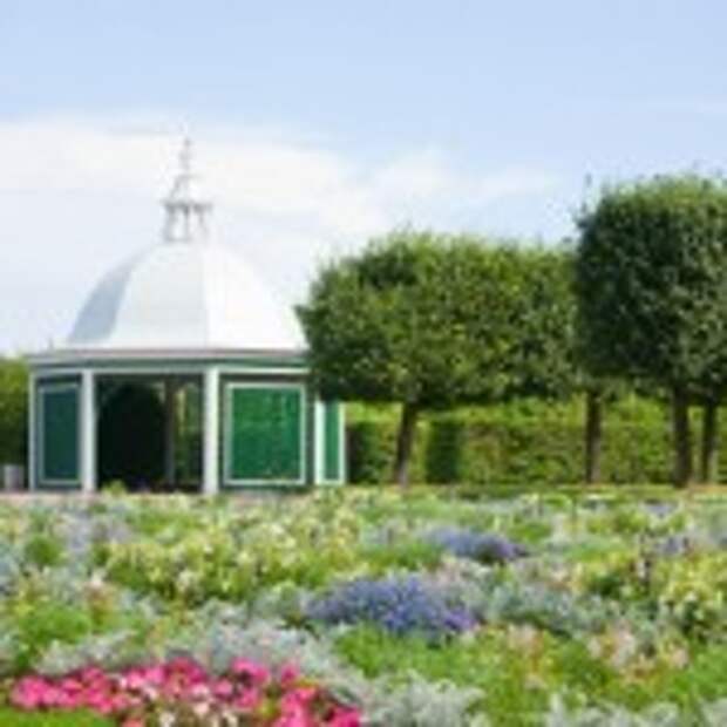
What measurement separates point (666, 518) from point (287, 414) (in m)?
36.2

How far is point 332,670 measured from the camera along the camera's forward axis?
10.2 meters

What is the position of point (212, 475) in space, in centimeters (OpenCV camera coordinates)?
(-363, 269, 5403)

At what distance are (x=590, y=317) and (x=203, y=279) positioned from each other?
12.0 m

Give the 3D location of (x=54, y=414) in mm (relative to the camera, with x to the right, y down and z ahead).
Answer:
(-7873, 1300, 57219)

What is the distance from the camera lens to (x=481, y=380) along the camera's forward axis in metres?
53.2

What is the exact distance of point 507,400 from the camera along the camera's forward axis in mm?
55344

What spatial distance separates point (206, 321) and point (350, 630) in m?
43.4

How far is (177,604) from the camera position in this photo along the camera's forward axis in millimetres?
14070

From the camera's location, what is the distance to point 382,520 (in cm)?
2125

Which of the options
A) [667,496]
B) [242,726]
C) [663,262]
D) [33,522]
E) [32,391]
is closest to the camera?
[242,726]

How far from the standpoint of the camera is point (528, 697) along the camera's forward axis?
10.2 meters

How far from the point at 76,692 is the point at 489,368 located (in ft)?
143

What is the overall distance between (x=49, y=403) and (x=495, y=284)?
11968 millimetres

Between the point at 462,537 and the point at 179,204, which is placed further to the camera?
the point at 179,204

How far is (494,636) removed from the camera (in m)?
12.0

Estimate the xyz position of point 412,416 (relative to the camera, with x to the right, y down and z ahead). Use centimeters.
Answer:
(119, 130, 5491)

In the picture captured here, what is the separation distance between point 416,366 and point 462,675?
1670 inches

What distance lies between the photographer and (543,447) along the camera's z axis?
60969 mm

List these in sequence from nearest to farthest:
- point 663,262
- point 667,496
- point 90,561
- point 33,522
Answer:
point 90,561 → point 33,522 → point 667,496 → point 663,262

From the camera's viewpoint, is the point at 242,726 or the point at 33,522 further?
the point at 33,522

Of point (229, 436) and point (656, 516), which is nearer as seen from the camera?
point (656, 516)

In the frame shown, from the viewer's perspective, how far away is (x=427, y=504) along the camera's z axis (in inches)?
944
